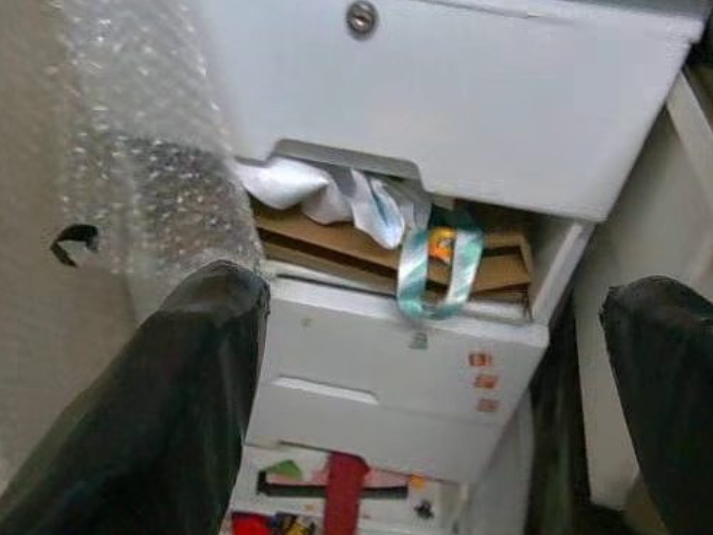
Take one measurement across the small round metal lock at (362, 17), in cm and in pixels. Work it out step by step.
Physical span ≈ 2.4 cm
Edges: (362, 0), (362, 39)
Span in the image = 39 - 0 = 39 px
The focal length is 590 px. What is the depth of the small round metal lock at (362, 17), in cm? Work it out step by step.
Distance = focal length × physical span / span in the image = 590 × 2.4 / 39 = 36.3 cm
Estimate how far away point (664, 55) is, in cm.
38.4
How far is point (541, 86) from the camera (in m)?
0.408
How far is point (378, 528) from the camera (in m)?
0.831
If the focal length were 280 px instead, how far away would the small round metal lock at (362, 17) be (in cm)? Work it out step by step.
Distance = focal length × physical span / span in the image = 280 × 2.4 / 39 = 17.2 cm
